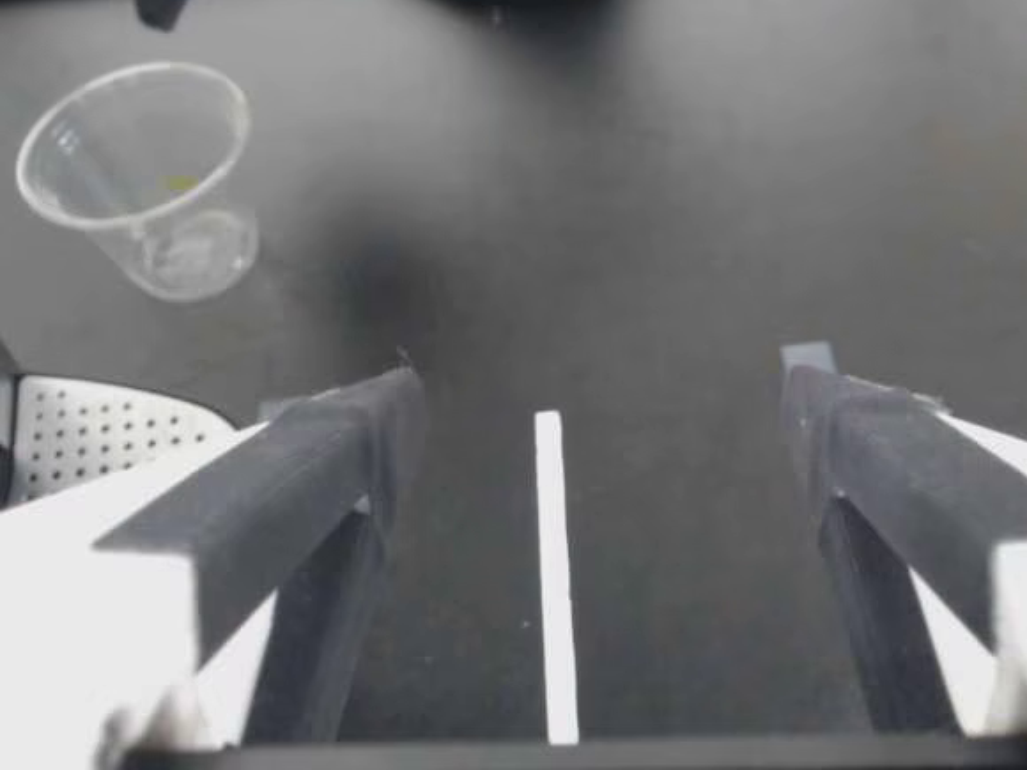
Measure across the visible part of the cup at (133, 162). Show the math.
Actual size ≈ 9.1 cm
Opposite edges: (127, 68), (143, 287)
Apparent size = √((143 - 127)² + (287 - 68)²) = 220 px
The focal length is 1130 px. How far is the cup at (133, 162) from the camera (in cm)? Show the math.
Distance from the camera = focal length × actual size / apparent size = 1130 × 9.1 / 220 = 46.7 cm
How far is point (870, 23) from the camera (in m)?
0.547
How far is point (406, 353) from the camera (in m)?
0.457
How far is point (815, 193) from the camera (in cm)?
48.8
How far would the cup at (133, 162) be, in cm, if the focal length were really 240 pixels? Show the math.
Distance from the camera = focal length × actual size / apparent size = 240 × 9.1 / 220 = 9.9 cm
